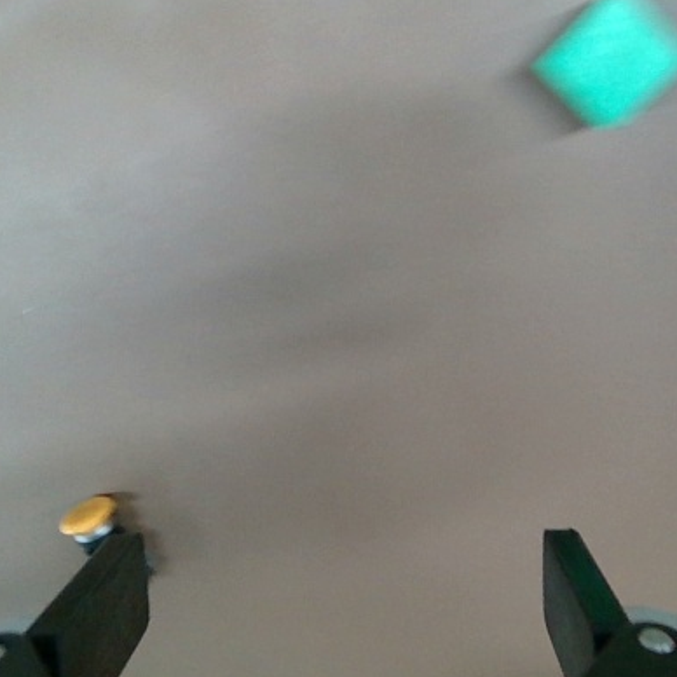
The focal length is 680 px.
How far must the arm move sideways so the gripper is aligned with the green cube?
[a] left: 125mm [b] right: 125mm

b

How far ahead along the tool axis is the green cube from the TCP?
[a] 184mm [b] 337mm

a

